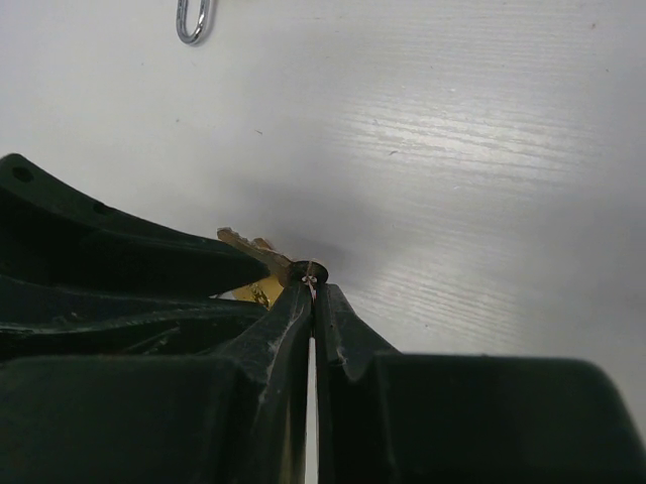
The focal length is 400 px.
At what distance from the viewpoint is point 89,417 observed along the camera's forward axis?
3.0 centimetres

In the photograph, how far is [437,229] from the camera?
9.59 inches

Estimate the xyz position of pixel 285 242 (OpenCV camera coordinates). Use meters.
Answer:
(-0.027, 0.003, 0.300)

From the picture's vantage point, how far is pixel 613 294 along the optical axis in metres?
0.20

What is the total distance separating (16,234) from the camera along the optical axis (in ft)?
0.54

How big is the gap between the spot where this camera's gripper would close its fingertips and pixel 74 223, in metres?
0.11

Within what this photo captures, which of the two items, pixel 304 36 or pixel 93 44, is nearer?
pixel 304 36

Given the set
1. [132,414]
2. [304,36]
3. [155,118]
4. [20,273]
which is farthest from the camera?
[155,118]

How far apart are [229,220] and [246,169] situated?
0.146ft

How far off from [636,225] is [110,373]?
23.9 centimetres

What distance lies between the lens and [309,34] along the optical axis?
27.2 centimetres

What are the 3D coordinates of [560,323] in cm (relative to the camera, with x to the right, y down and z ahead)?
(13.2, 4.6, 21.6)

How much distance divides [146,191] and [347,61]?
225 millimetres

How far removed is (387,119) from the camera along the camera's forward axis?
0.826 ft

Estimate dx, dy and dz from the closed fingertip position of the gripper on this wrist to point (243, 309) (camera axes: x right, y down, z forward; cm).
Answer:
(-3.1, 1.2, 2.2)

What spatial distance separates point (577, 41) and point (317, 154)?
16.0cm

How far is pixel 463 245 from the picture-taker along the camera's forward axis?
9.32 inches

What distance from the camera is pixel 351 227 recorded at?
0.891 ft

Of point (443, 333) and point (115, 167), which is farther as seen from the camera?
point (115, 167)

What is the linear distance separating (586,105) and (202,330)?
21.7 centimetres

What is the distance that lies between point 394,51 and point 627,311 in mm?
194

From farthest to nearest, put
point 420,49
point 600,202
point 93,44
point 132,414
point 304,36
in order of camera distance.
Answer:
point 93,44 > point 304,36 > point 420,49 > point 600,202 > point 132,414

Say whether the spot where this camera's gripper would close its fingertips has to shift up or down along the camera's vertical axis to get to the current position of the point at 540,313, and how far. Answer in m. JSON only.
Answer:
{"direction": "down", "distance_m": 0.023}

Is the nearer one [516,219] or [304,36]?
[516,219]

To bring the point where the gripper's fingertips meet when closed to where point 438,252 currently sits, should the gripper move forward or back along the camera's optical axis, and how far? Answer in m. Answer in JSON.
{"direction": "forward", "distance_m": 0.095}

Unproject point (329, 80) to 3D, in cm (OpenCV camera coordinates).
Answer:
(0.6, -10.8, 26.8)

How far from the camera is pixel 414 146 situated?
0.804ft
